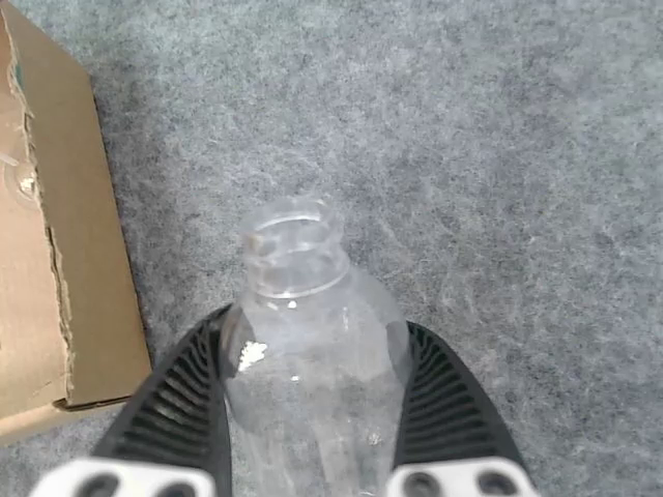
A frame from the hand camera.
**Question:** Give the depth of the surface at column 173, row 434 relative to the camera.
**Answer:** 8.7 cm

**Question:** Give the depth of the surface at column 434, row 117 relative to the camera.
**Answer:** 20.5 cm

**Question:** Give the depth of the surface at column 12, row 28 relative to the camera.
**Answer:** 17.8 cm

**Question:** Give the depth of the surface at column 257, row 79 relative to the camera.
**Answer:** 22.4 cm

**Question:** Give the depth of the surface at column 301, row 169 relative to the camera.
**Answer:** 21.0 cm

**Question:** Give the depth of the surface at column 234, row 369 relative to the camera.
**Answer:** 11.5 cm

